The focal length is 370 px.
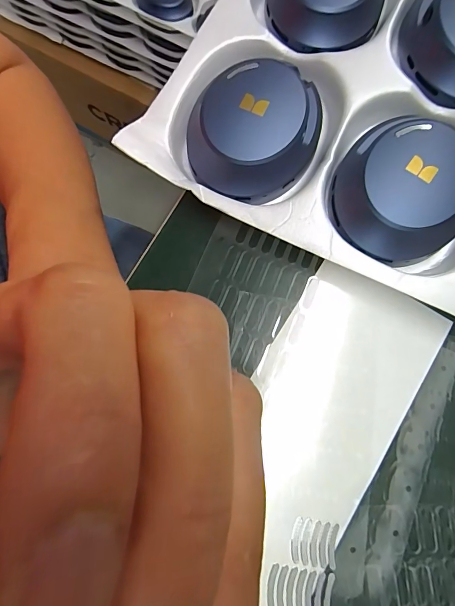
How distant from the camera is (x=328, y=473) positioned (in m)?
0.192

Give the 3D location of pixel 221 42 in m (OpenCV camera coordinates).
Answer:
(-0.003, -0.162, 0.224)

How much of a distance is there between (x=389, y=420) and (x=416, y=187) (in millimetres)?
123

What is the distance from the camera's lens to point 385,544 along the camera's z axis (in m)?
0.185

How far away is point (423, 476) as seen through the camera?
0.629ft

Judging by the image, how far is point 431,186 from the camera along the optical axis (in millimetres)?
190

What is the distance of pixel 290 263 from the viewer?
21.5 centimetres

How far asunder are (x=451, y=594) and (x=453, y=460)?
0.060 m

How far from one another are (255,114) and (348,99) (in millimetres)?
64

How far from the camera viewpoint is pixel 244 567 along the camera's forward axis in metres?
0.066

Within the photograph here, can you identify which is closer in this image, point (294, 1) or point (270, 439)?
point (270, 439)

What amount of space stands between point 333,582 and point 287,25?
319mm

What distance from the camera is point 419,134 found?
19.7 cm

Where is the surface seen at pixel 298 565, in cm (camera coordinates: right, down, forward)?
(3.5, 12.7, 18.3)

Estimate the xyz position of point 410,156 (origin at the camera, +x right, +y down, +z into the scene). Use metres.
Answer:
(0.097, -0.078, 0.192)

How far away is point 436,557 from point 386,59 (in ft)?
0.896

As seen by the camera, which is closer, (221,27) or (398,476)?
(398,476)

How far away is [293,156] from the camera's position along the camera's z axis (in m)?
0.203

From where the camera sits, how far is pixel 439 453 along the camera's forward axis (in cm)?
19.4

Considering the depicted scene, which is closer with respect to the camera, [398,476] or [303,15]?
[398,476]

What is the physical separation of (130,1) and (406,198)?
667 mm
